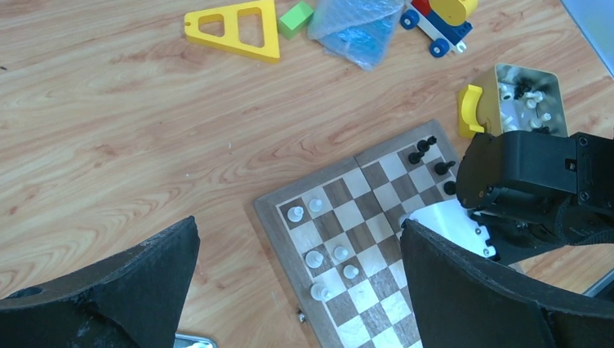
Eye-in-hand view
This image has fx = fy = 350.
Can you tell how far the surface at [297, 334] is from the camera? Give it in centimeters.
Answer:
40.7cm
Not the pixel distance, the real one: how far is the surface at [263, 60] from the surface at [297, 334]? Give it in centimeters.
Answer:
36.0cm
Please report the distance between the lens and the surface at [187, 163]. Give it in centimeters.
Answer:
43.5cm
Work out how far the surface at [99, 316] is from the camera's viewpoint. Give it in centimeters.
Answer:
7.4cm
